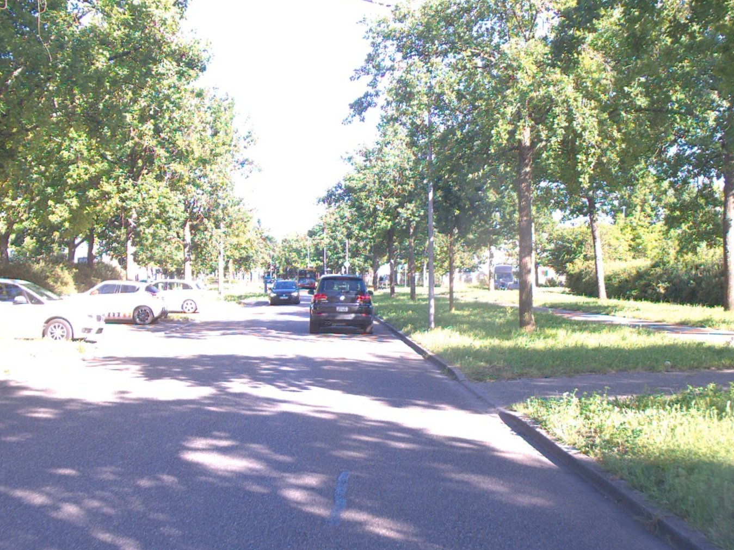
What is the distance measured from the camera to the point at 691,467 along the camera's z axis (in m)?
5.95

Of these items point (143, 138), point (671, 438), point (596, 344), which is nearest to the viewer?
point (671, 438)

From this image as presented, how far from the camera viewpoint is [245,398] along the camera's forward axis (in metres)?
11.1

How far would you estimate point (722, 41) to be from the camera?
814cm

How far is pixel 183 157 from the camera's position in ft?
113

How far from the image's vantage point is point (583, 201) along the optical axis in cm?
3985

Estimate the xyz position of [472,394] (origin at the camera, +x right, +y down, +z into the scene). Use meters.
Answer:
(1.41, 1.52, 11.76)

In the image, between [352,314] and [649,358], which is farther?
[352,314]

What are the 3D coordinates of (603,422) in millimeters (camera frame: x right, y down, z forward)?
(2134, 1269, 7933)

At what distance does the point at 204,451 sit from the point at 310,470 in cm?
123

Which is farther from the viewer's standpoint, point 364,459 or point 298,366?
point 298,366

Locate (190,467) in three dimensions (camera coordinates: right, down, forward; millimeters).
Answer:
(-1446, 1502, 7170)

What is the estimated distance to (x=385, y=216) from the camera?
53.7m

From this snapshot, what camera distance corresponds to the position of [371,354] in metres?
17.5

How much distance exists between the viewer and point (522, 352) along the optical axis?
15.3 metres

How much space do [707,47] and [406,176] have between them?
34.9m

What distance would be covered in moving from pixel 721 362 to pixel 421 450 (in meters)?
7.36

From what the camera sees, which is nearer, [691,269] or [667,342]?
[667,342]

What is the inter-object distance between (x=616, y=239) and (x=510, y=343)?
2077 inches

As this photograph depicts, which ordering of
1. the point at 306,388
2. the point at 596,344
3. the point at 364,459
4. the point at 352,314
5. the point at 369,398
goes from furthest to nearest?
the point at 352,314
the point at 596,344
the point at 306,388
the point at 369,398
the point at 364,459

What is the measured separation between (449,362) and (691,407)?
6.95m

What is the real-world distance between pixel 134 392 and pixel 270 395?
1.96 meters

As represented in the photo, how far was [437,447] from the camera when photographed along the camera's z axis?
811cm
